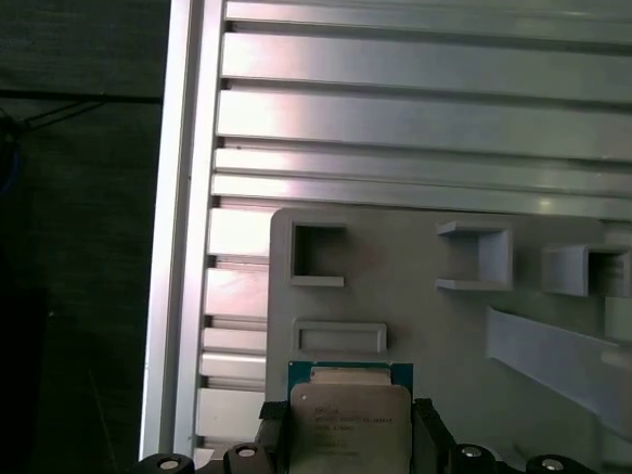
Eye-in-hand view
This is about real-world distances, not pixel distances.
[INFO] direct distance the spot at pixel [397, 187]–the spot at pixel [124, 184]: 41.0 inches
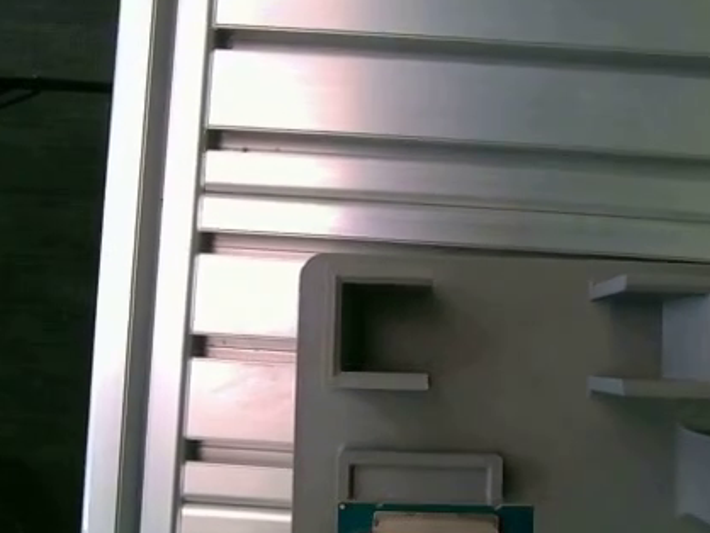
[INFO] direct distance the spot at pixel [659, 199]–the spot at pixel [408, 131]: 3.9 inches
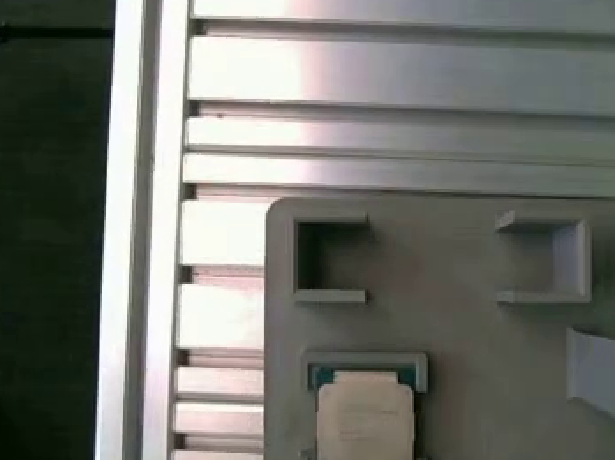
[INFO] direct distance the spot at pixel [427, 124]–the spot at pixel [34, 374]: 41.4 inches
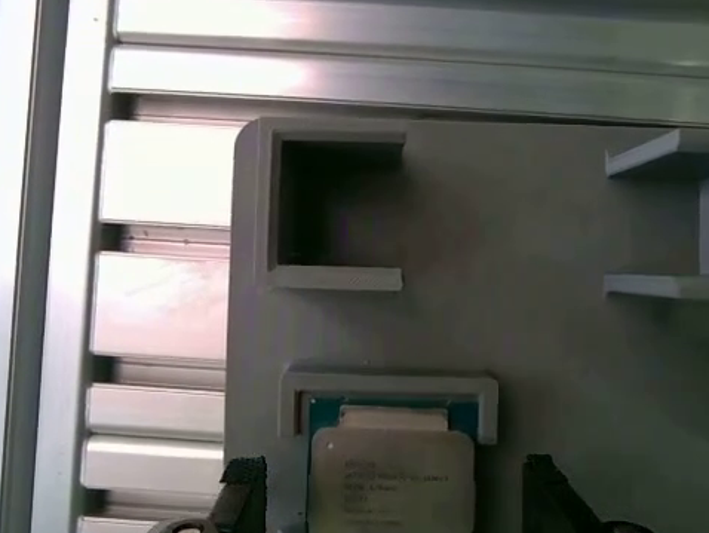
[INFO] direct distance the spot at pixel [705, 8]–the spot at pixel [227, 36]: 5.8 inches
